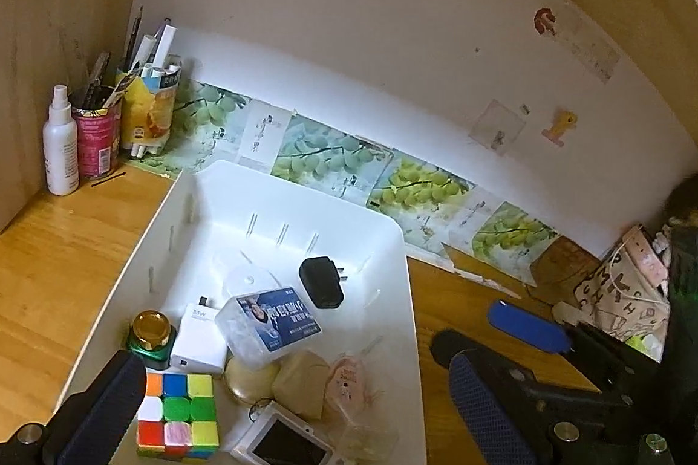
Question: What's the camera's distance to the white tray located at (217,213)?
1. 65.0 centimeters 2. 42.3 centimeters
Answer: 2.

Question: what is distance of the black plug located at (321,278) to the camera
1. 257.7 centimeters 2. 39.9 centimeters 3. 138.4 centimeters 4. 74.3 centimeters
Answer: 2.

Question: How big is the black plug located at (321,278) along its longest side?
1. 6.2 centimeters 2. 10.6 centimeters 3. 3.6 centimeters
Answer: 1.

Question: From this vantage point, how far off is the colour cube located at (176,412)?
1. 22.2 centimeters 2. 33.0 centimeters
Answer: 1.

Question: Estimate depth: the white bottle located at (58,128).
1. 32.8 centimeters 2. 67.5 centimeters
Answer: 1.

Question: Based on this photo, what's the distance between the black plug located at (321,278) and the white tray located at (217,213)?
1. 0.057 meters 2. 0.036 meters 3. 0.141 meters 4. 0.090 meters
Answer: 3.

